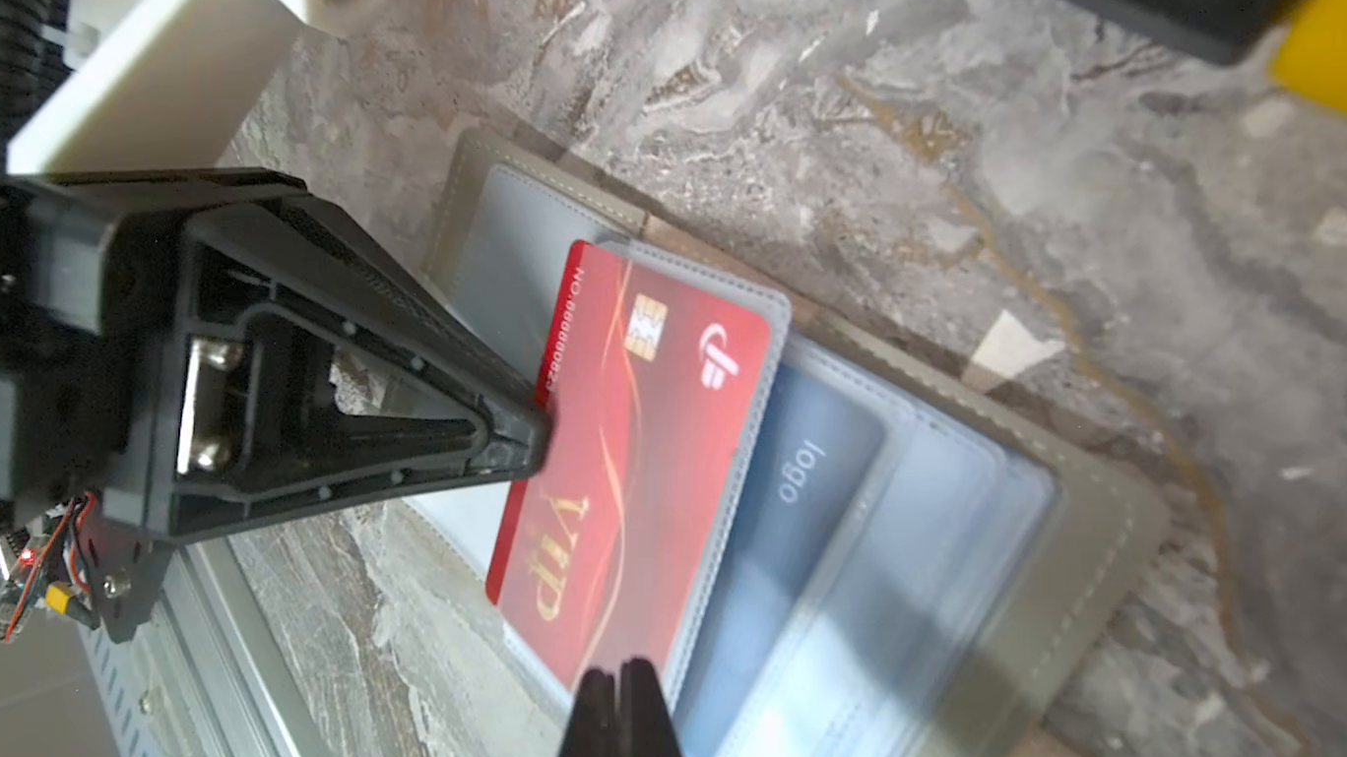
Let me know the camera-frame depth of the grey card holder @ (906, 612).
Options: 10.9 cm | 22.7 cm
10.9 cm
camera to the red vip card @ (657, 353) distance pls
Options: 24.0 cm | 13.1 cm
13.1 cm
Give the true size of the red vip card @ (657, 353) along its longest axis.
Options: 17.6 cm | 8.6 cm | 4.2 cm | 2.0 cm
8.6 cm
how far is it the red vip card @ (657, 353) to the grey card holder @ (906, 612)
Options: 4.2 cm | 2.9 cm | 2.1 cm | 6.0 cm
6.0 cm
